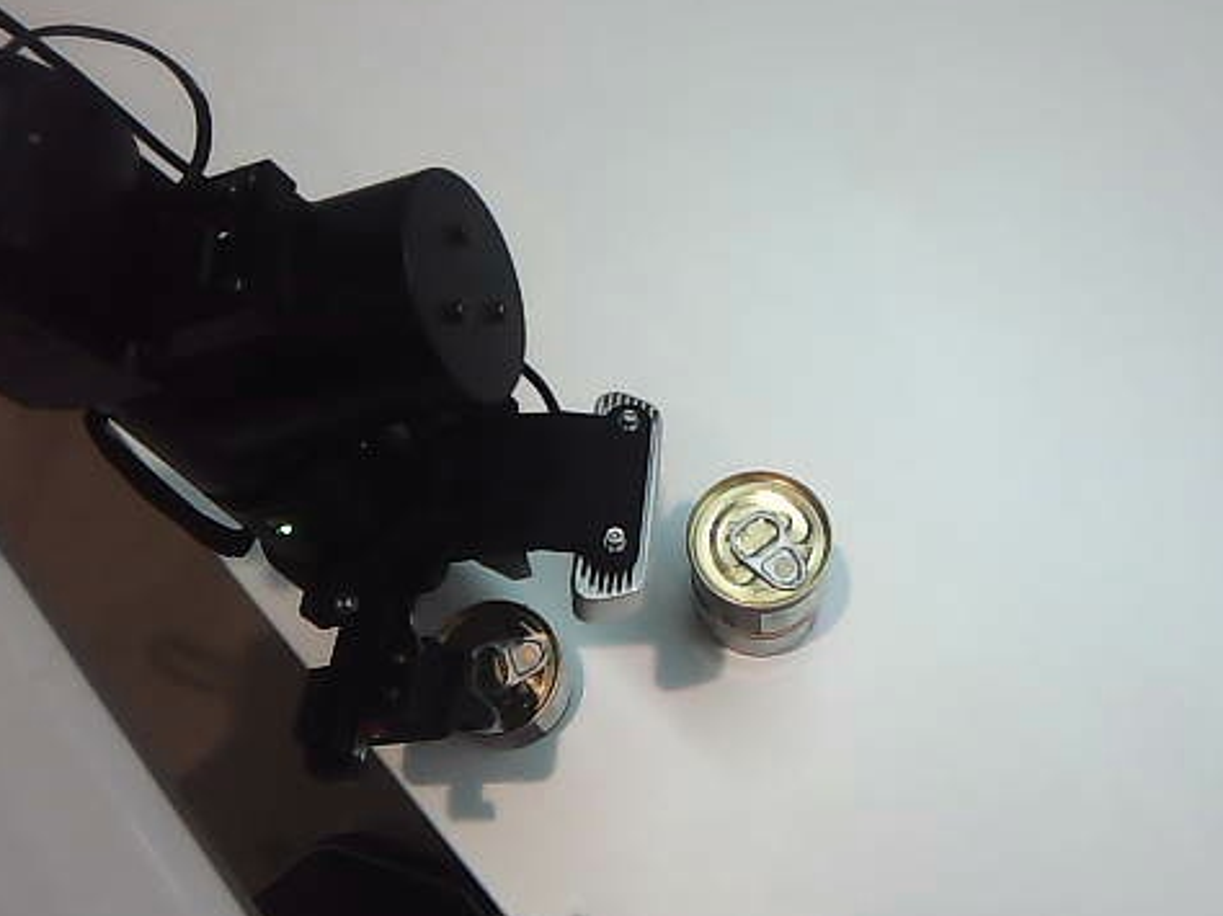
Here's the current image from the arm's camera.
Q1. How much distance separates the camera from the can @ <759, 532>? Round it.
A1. The can @ <759, 532> lies at roughly 43 cm from the camera.

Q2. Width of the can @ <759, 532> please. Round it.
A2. The can @ <759, 532> measures 5 cm across.

